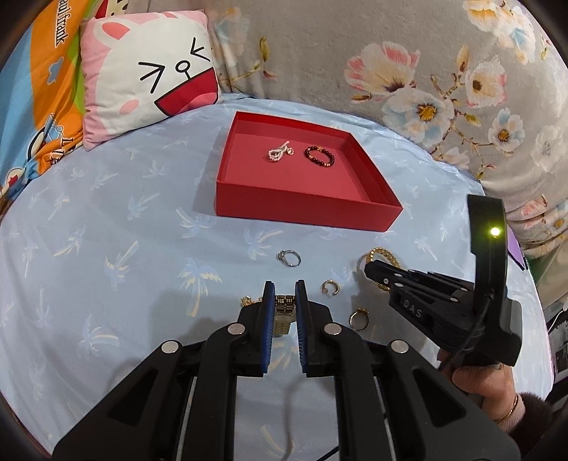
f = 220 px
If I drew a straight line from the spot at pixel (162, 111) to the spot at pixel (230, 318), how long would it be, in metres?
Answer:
About 0.433 m.
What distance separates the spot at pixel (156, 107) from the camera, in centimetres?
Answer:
Maybe 34.3 cm.
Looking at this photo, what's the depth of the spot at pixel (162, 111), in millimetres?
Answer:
Its depth is about 361 mm.
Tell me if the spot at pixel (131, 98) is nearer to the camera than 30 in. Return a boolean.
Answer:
True
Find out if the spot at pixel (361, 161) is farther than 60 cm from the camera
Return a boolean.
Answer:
False
